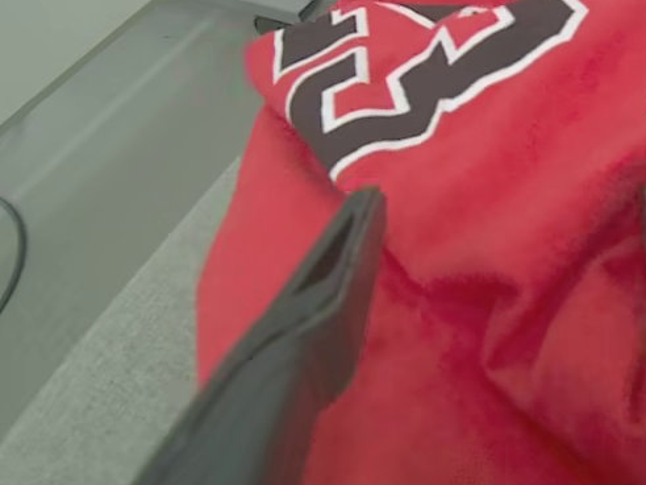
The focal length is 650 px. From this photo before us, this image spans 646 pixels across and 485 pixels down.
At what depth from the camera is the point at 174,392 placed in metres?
0.18

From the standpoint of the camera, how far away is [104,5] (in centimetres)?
78.3

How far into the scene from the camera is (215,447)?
72mm

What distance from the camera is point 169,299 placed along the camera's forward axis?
0.657ft

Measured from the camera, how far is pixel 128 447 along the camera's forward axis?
0.18 meters

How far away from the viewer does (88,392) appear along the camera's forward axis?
0.633 feet

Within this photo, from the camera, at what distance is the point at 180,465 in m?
0.07

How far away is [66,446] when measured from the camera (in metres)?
0.18

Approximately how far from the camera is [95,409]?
188mm

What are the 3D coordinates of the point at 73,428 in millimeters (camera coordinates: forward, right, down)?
(187, -61, 47)
